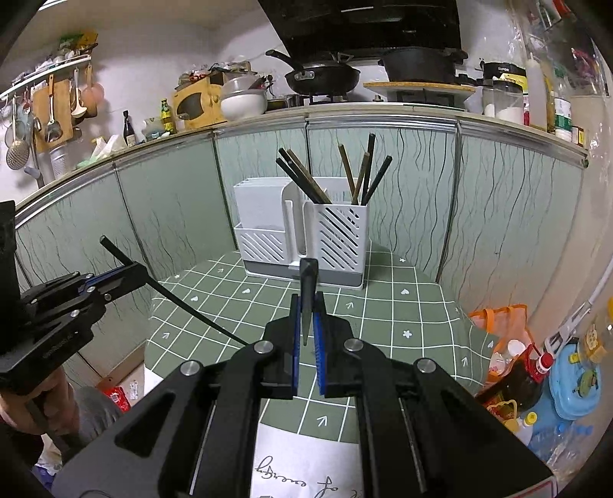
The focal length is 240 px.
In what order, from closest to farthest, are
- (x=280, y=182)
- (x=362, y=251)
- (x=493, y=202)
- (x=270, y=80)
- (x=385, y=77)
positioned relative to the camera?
(x=362, y=251), (x=280, y=182), (x=493, y=202), (x=385, y=77), (x=270, y=80)

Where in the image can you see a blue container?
(574, 383)

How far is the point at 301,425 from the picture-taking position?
21.7 centimetres

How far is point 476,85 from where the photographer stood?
1.650 ft

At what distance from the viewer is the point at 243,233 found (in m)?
0.424

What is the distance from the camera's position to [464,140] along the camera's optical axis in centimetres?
44.3

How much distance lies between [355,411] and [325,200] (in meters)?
0.297

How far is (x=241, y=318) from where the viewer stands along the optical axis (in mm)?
376

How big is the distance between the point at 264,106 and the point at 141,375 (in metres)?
1.214

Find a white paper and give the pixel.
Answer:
(306, 467)

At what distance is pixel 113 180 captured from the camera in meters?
0.556

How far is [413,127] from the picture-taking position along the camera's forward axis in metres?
0.512

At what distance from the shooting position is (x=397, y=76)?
64.5 cm

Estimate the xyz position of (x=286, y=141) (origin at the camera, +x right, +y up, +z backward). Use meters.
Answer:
(-0.058, 0.343, -0.724)

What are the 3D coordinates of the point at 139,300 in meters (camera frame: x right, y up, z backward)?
(-0.623, -0.210, -0.714)

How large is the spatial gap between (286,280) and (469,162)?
53.1 cm

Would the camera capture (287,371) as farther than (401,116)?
No

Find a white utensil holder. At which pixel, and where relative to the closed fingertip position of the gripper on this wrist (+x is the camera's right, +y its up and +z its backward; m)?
[337,237], offset (0.052, 0.048, -0.245)

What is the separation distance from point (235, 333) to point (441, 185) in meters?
0.603

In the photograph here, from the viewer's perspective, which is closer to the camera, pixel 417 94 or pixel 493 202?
pixel 493 202
